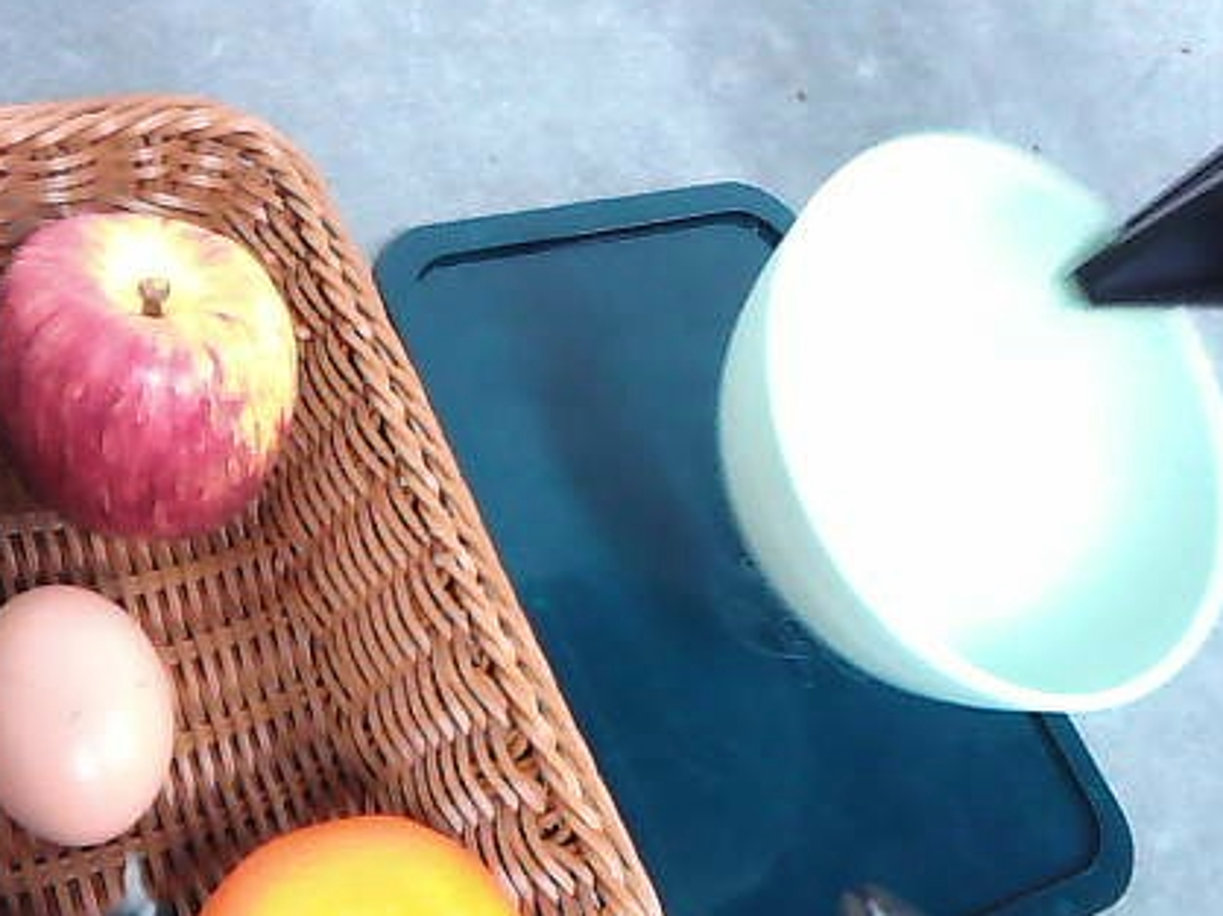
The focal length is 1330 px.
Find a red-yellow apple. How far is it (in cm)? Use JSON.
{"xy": [144, 352], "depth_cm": 29.0}
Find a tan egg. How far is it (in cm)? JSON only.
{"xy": [65, 697], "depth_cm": 28.5}
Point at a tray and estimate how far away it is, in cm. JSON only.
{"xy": [782, 779], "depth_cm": 39.1}
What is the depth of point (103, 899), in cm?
31.2
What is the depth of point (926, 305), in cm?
36.1
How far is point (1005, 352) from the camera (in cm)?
36.7
